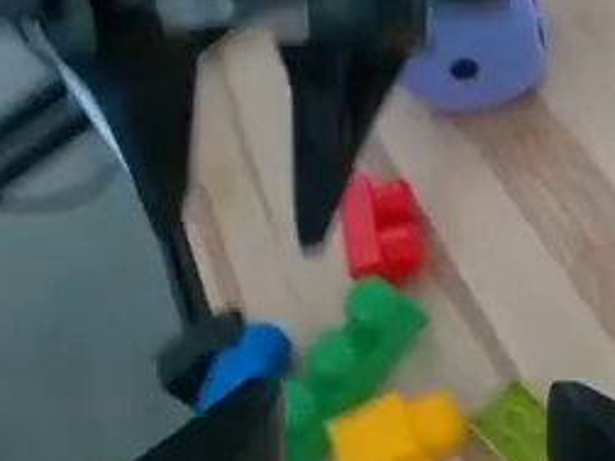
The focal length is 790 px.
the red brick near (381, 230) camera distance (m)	0.425
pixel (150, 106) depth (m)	0.292
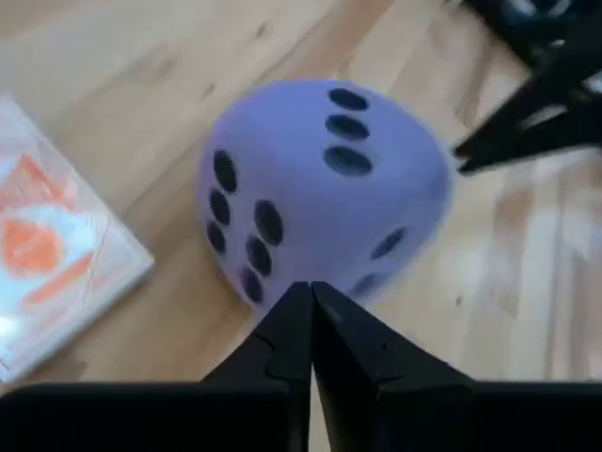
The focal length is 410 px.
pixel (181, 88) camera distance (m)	0.229
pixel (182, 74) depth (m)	0.233
